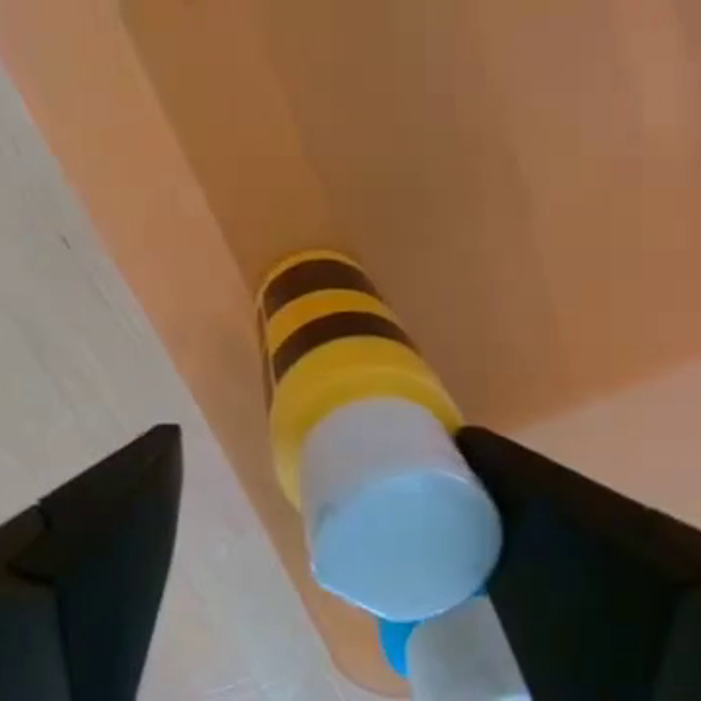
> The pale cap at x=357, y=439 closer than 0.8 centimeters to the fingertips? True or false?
False
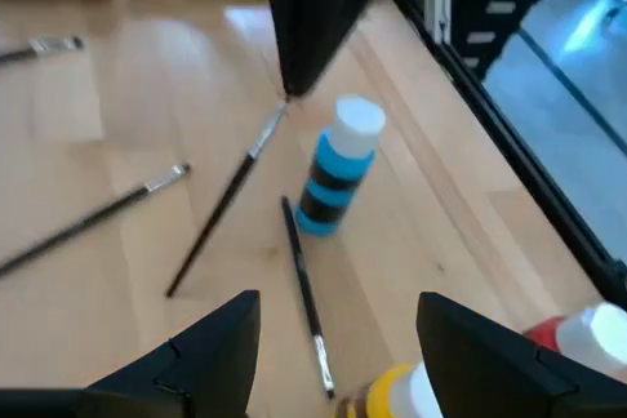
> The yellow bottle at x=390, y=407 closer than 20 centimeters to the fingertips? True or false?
True
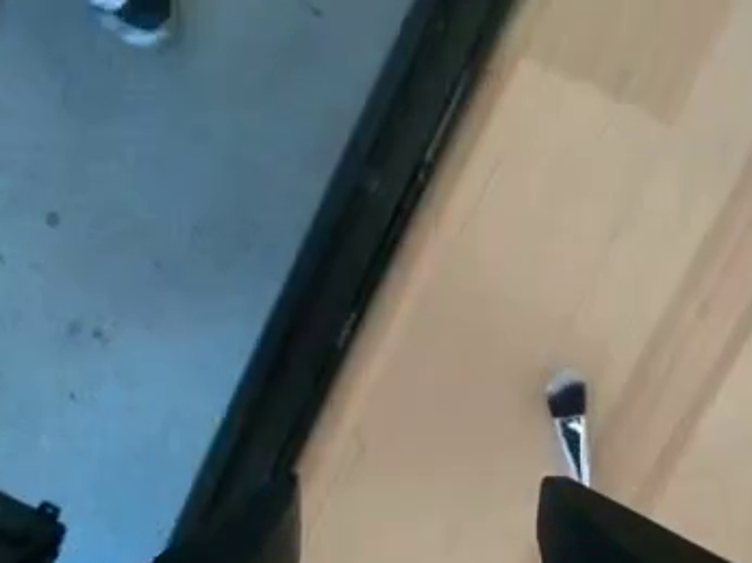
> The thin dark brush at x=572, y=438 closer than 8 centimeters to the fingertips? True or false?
False
